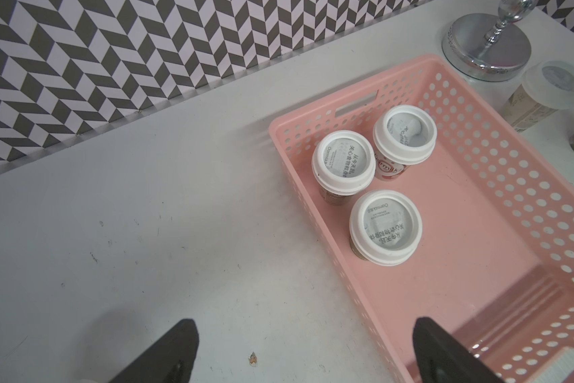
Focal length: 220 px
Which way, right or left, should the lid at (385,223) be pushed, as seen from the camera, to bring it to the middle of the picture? left
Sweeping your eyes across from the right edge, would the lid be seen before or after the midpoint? before
